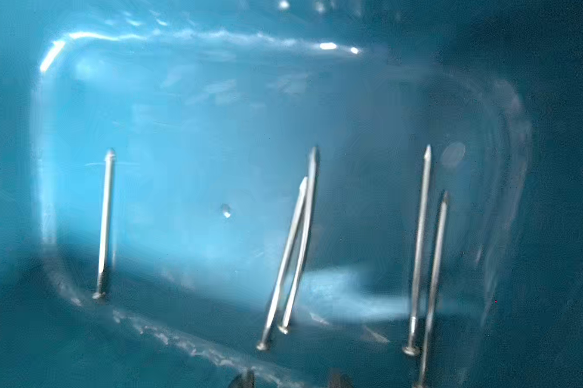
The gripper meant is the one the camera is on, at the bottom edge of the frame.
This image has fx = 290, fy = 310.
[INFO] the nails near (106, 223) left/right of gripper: left
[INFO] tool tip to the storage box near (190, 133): 0.104 m
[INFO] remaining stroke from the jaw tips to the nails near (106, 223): 0.072 m
